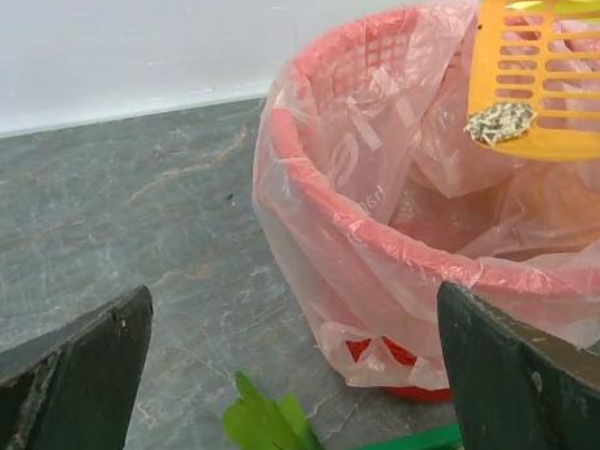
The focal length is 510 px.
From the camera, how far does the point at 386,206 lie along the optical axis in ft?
1.369

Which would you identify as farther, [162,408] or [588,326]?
[162,408]

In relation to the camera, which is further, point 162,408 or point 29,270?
point 29,270

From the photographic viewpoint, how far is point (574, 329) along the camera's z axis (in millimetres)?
238

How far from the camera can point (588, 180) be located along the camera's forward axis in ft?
0.991

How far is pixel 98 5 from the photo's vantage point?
575 mm

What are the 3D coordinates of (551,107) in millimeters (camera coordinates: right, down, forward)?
(147, -69, 299)

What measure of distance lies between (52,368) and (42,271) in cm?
44.3

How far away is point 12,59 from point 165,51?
174mm

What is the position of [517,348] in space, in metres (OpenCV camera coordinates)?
(0.040, 0.023, 0.094)

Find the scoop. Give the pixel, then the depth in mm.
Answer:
[566, 144], 286 mm

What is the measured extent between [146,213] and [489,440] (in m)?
0.479

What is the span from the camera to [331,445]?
0.381 metres

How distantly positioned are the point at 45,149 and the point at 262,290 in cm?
33.7

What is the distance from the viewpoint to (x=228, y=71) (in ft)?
2.207

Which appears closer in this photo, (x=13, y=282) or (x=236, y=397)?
(x=236, y=397)

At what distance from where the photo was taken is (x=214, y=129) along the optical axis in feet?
2.063

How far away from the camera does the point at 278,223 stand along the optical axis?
273 mm
